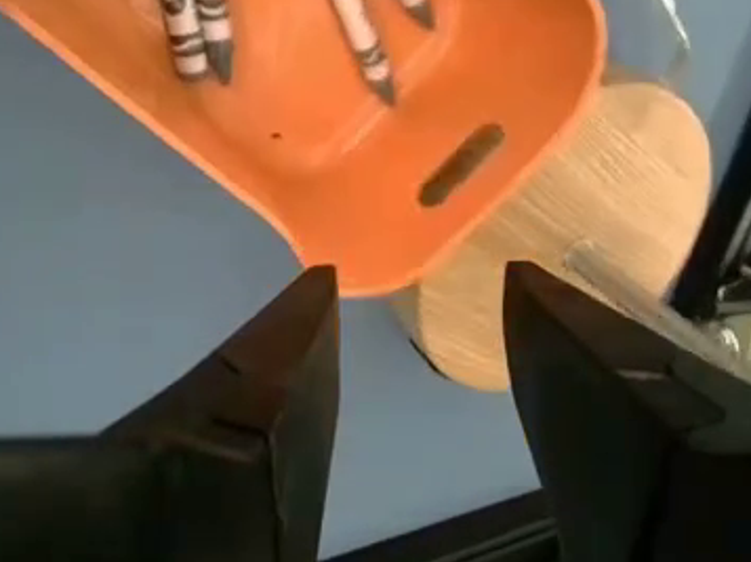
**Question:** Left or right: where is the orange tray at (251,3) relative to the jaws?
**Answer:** left

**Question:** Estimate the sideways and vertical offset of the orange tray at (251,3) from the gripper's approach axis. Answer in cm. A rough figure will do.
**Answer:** left by 4, up by 4

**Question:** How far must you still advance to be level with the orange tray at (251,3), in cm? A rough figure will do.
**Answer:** 11

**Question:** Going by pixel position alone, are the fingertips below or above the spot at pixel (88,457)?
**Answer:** above

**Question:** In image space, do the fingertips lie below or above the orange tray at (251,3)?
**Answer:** below

